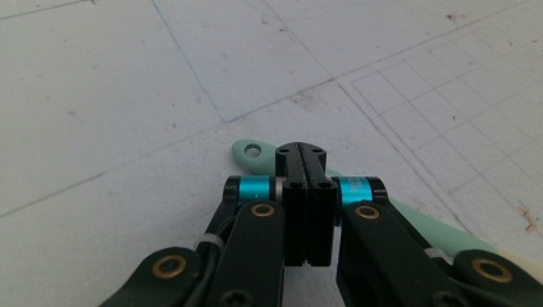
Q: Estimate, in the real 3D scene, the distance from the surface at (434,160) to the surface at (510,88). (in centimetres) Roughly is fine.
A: Looks like 7 centimetres.
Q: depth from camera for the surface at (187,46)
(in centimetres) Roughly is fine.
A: That's 16 centimetres.
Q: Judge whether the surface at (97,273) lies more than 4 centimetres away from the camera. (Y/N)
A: Y.
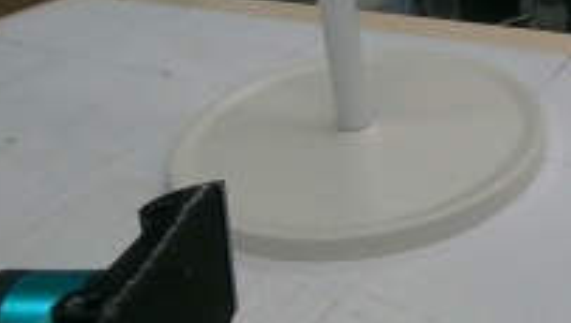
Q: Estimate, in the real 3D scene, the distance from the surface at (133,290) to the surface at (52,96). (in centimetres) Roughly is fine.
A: Looks like 46 centimetres.
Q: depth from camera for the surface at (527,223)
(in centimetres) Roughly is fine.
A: That's 25 centimetres.
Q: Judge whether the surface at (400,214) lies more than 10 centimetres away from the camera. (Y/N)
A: Y.
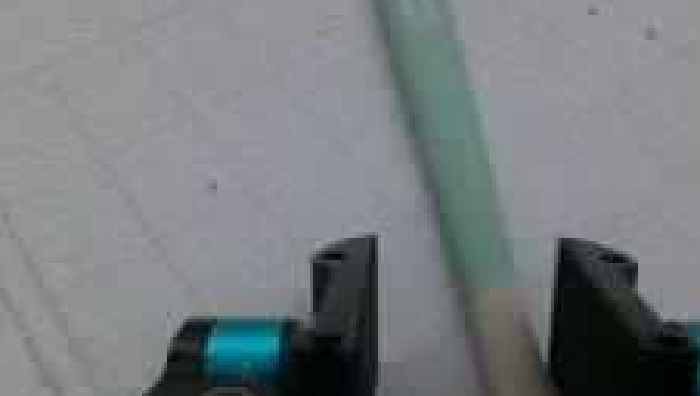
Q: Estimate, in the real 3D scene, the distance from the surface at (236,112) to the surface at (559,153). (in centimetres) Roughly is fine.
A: Looks like 7 centimetres.
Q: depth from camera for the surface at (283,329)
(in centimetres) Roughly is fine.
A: That's 8 centimetres.
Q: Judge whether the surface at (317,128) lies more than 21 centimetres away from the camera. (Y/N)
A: N.
